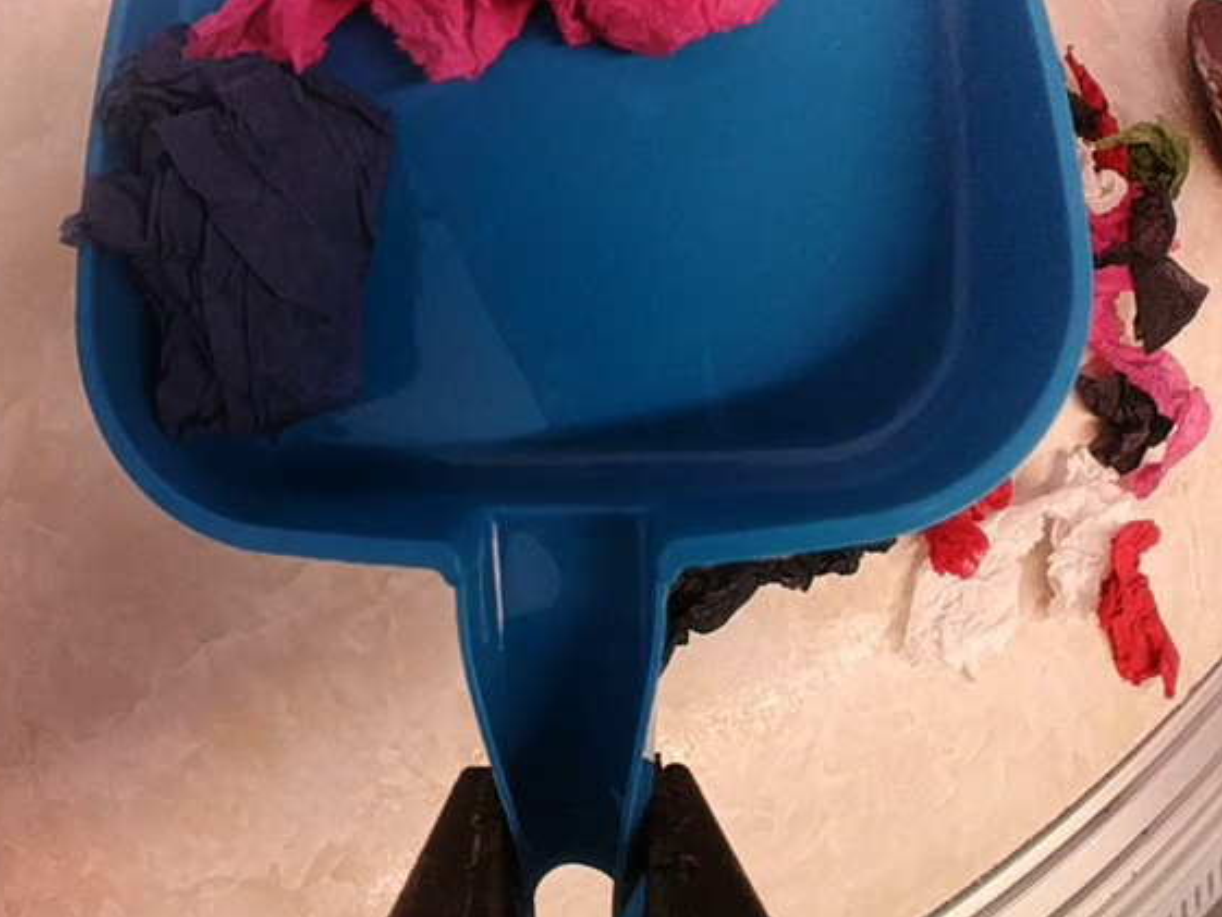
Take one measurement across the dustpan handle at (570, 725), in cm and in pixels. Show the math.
Real size ≈ 1.7 cm
Edge pixels: (482, 725), (648, 725)
Size in the image = 648 - 482 = 166 px
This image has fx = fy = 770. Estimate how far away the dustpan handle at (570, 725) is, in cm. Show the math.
Depth = focal length * real size / size in the image = 770 * 1.7 / 166 = 7.9 cm
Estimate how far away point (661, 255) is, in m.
0.091
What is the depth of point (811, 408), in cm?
9.0
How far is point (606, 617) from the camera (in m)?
0.078
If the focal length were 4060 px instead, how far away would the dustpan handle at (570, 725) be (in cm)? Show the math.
Depth = focal length * real size / size in the image = 4060 * 1.7 / 166 = 41.6 cm
